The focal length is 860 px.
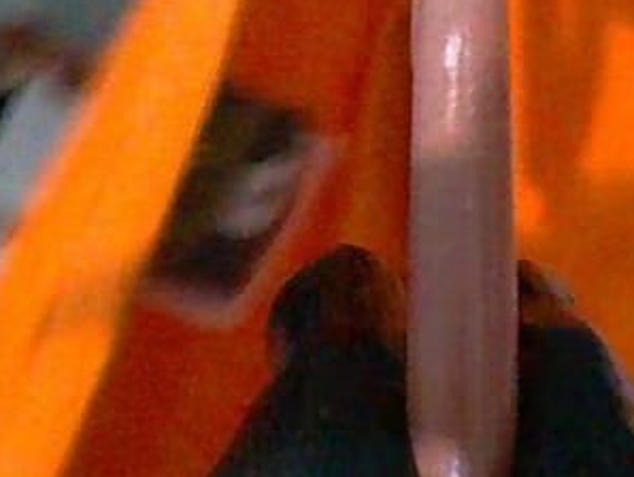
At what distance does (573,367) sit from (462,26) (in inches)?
1.15

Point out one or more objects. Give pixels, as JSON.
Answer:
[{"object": "reddish-pink hanger", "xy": [466, 69]}]

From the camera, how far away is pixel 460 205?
2.67 inches

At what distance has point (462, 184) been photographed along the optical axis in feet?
0.225

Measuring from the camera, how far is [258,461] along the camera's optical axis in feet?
0.206

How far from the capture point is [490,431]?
0.063 metres

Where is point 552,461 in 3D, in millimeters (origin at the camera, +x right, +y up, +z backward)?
(17, -16, -61)

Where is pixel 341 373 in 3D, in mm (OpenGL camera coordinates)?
(2, -10, -67)

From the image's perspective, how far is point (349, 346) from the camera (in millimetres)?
70

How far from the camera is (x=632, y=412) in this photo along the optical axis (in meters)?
0.066

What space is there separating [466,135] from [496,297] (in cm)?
1.3

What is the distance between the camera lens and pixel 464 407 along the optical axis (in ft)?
0.206

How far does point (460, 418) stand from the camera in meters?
0.063

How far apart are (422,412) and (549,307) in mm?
20
